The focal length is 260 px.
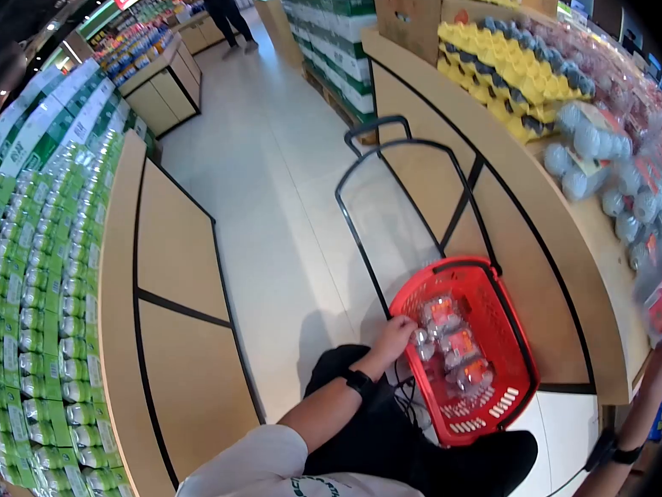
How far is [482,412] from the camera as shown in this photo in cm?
53.7

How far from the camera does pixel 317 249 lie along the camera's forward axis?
105.9 cm

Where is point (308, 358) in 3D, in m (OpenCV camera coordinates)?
(-0.078, 0.405, 0.906)

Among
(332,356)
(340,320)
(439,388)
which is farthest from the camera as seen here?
(340,320)

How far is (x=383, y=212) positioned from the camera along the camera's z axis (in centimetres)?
114.9

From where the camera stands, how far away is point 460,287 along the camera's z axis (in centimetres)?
74.9

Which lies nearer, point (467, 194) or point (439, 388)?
point (467, 194)

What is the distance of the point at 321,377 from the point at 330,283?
1.536ft

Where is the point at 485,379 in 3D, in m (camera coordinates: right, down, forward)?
(0.462, 0.373, 0.595)

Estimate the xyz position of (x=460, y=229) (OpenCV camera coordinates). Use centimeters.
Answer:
(39.7, -6.1, 72.8)

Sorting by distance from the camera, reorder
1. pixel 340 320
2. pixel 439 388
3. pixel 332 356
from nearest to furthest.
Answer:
pixel 332 356 < pixel 439 388 < pixel 340 320

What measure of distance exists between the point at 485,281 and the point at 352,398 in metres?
0.46

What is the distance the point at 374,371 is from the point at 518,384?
0.45 m

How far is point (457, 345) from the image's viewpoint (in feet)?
2.22

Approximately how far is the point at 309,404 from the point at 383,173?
3.391 feet

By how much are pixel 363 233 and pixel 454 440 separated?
34.69 inches

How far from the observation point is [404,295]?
2.065ft

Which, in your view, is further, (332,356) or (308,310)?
(308,310)

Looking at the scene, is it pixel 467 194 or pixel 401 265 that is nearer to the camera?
pixel 467 194

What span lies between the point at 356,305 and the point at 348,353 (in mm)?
370

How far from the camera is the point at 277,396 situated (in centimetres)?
86.0

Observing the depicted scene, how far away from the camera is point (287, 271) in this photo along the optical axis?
3.426ft

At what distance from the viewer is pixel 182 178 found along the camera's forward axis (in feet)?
4.74
